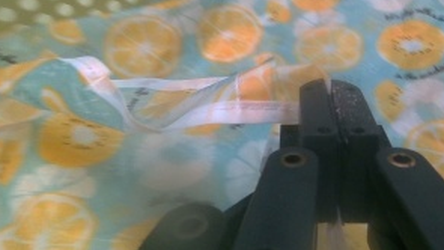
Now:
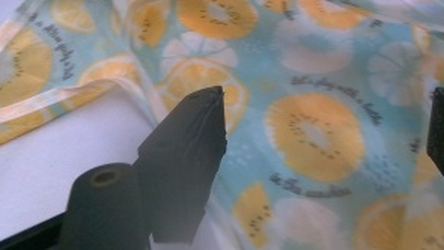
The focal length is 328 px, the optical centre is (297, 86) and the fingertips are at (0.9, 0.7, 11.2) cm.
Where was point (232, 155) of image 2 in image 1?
out of view
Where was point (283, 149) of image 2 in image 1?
out of view
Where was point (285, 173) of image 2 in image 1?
out of view
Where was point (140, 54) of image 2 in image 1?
out of view
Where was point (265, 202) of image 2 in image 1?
out of view
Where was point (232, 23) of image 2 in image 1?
[98, 145]
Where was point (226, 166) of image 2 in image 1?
out of view
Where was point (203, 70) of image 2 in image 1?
[53, 206]
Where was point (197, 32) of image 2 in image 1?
[55, 163]
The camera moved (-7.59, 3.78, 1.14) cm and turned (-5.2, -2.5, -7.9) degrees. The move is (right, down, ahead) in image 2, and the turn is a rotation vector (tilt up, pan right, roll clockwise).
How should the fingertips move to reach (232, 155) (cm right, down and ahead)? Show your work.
Same point in image 1: out of view, so can't triangulate
Depth ~ 14.0 cm
Right of the camera = (x - centre x) * depth / focal length = (232 - 297) * 14.0 / 328 = -2.8 cm
Down from the camera = (y - centre y) * depth / focal length = (155 - 86) * 14.0 / 328 = 2.9 cm
From the fingertips = (right, down, depth) - fingertips = (-2.8, 2.9, 14.0) - (0.9, 0.7, 11.2) = (-3.7, 2.2, 2.8) cm
Would the fingertips close on that exact spot? no
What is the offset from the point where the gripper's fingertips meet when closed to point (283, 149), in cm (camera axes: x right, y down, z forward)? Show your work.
Same point in image 1: out of view, so can't triangulate
Depth ~ 14.5 cm
Right of the camera = (x - centre x) * depth / focal length = (283 - 297) * 14.5 / 328 = -0.6 cm
Down from the camera = (y - centre y) * depth / focal length = (149 - 86) * 14.5 / 328 = 2.8 cm
From the fingertips = (right, down, depth) - fingertips = (-0.6, 2.8, 14.5) - (0.9, 0.7, 11.2) = (-1.5, 2.1, 3.3) cm
Would the fingertips close on that exact spot? no
